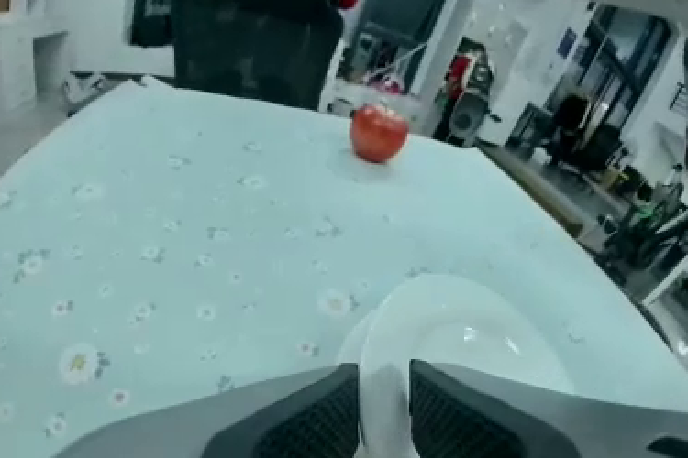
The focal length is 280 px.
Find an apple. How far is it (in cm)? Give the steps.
Pixel: (377, 132)
Endpoints: (349, 131), (407, 138)
Size in pixels = √((407 − 349)² + (138 − 131)²) = 58 px
Real size ≈ 7.9 cm
Distance from the camera = focal length × real size / size in pixels = 280 × 7.9 / 58 = 38.1 cm
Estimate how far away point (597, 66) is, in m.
3.957
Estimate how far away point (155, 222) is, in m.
0.173
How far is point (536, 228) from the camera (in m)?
0.405
